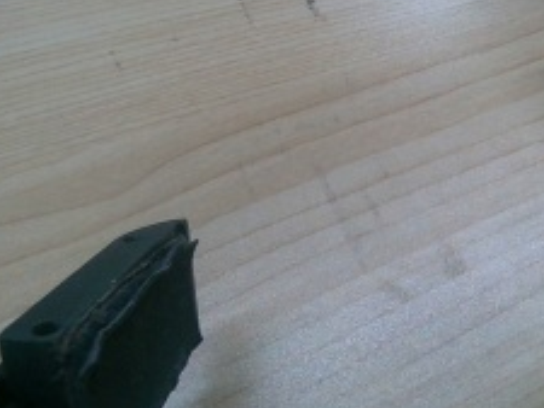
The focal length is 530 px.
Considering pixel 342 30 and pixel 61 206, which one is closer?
pixel 61 206

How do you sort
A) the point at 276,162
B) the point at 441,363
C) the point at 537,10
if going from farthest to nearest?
the point at 537,10 > the point at 276,162 > the point at 441,363

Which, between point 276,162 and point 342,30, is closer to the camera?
point 276,162

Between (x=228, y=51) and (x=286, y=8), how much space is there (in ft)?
0.09

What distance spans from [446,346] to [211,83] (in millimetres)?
100

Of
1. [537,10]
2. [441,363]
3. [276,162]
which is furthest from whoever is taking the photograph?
[537,10]

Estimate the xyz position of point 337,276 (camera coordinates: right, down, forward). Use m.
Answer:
(0.016, 0.018, 0.128)

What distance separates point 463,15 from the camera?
0.17m

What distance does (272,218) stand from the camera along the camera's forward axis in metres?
0.14

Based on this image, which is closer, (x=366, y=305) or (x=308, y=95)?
(x=366, y=305)

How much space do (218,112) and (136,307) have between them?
0.09 m

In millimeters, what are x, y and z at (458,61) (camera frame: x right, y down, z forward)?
(58, -45, 158)

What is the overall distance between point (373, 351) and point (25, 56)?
13.6 cm

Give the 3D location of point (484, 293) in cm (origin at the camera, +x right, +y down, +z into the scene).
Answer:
(5.2, 2.2, 12.1)

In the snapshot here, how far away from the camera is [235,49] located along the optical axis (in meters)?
0.17

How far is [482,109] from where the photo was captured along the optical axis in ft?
0.48

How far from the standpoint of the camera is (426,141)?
144mm

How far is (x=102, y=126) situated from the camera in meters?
0.16

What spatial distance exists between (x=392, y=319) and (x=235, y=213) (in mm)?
48

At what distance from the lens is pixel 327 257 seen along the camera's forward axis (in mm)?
130

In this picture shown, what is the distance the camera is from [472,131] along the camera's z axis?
0.474 feet

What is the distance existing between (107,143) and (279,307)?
6.8 centimetres

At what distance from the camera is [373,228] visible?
0.436ft
